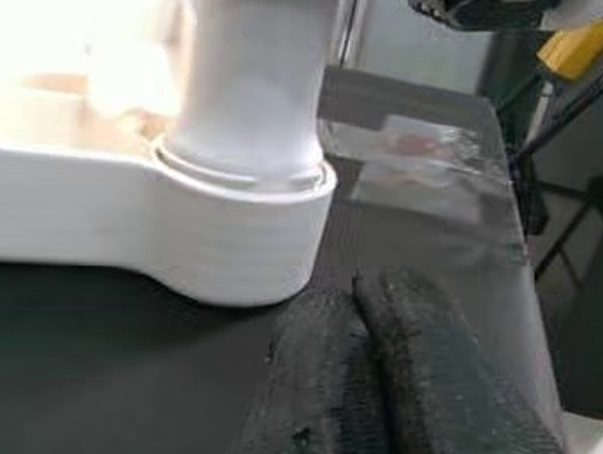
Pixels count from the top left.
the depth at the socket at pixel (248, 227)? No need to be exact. 230mm
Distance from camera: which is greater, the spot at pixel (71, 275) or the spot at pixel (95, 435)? the spot at pixel (71, 275)
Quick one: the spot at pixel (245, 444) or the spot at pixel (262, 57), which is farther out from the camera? the spot at pixel (262, 57)
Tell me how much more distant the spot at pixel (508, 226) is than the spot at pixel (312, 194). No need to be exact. 113mm
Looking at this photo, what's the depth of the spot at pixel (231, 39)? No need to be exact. 212mm
